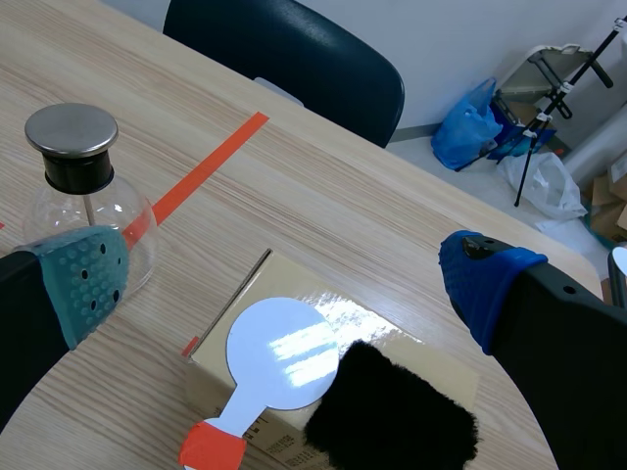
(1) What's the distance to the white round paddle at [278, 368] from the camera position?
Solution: Looks like 229 millimetres.
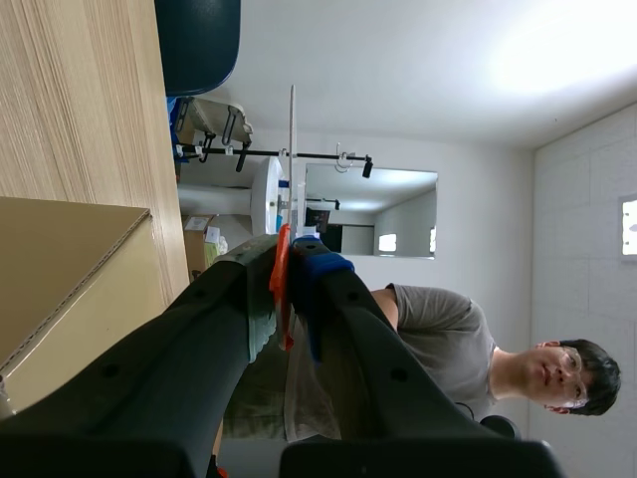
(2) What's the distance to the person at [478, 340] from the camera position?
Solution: Looks like 892 millimetres.
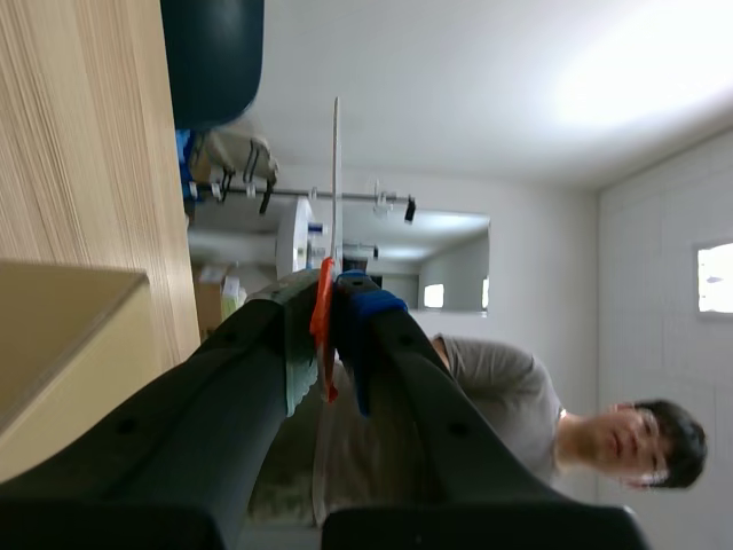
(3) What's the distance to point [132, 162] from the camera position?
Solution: Looks like 366 millimetres.
